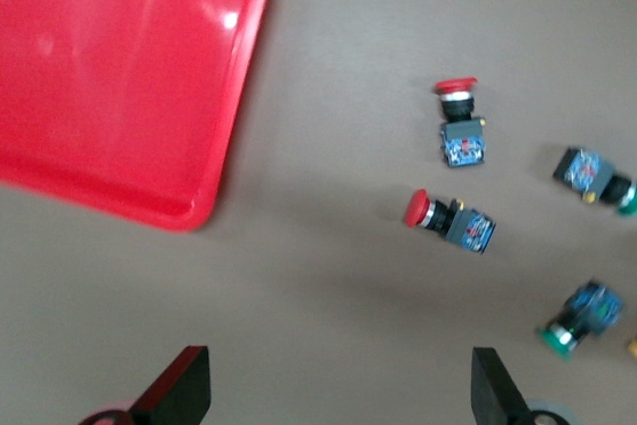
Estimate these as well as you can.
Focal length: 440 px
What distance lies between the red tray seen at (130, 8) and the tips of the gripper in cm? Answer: 39.3 centimetres.
